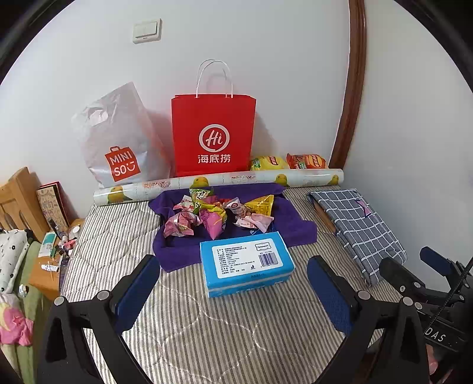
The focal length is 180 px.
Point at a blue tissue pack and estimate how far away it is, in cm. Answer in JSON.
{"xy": [247, 270], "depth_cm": 28.3}
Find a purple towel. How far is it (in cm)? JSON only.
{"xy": [296, 224], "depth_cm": 41.4}
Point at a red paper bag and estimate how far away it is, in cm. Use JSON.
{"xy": [213, 132], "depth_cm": 46.6}
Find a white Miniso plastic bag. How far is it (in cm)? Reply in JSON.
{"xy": [118, 138], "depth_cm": 37.1}
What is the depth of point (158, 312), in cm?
25.8
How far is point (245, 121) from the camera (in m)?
0.466
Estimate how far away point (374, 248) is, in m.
0.373
